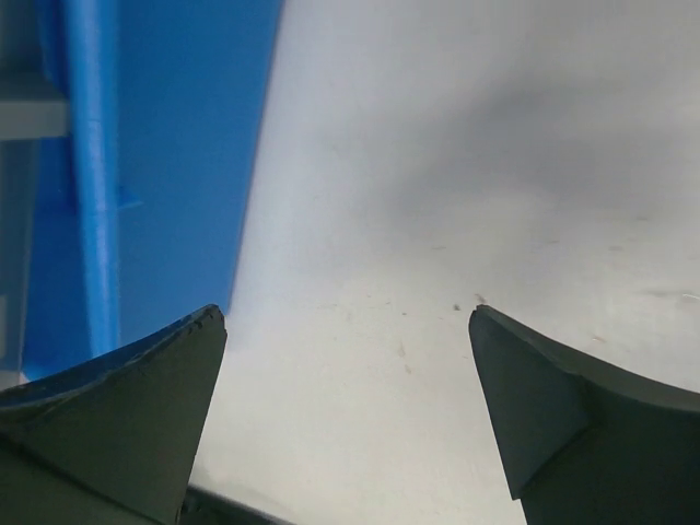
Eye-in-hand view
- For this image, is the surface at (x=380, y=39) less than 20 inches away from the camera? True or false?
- True.
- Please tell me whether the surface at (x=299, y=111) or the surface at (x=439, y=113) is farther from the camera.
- The surface at (x=299, y=111).
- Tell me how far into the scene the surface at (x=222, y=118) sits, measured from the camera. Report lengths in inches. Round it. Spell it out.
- Nine inches.
